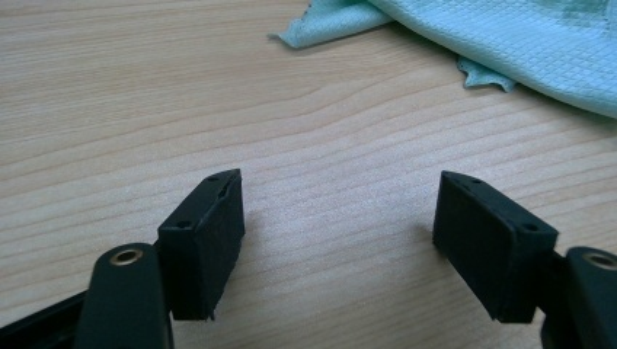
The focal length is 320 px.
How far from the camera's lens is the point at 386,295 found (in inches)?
3.79

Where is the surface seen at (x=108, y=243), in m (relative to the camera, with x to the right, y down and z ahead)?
(-0.067, 0.023, 0.105)

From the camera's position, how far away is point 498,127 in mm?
129

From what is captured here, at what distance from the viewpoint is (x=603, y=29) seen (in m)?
0.155

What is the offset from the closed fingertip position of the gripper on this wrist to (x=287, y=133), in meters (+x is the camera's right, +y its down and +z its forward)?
(-0.018, -0.024, 0.014)

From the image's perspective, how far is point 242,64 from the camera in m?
0.147

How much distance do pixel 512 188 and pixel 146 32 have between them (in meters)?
0.180

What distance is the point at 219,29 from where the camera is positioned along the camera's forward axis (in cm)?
16.0

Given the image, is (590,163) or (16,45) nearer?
(590,163)

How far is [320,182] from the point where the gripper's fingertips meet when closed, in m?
0.007

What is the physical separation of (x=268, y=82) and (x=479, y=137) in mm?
92

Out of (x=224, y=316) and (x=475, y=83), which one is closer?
(x=224, y=316)

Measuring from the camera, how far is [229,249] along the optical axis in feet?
0.264

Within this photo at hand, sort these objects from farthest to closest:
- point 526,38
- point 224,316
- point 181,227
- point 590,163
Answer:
point 526,38 > point 590,163 > point 224,316 > point 181,227

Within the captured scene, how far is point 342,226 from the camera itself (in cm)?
10.8

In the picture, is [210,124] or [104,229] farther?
[210,124]

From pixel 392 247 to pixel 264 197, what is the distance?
0.047m

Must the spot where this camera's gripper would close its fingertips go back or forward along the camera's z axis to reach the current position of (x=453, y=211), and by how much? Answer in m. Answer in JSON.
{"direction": "back", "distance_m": 0.031}

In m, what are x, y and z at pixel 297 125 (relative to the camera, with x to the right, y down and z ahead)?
(-0.005, -0.020, 0.129)

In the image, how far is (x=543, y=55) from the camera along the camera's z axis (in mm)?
135

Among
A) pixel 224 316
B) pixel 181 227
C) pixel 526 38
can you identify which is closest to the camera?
pixel 181 227

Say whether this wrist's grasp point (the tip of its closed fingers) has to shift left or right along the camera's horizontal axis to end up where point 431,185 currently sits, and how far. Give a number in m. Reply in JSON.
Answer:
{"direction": "right", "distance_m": 0.035}

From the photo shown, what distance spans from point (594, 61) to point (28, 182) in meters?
0.231

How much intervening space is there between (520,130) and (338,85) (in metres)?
0.077

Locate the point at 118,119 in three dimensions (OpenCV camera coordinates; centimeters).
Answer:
(-7.9, -2.3, 13.1)

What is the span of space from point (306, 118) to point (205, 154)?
0.043 m

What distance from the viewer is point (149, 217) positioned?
0.359 feet
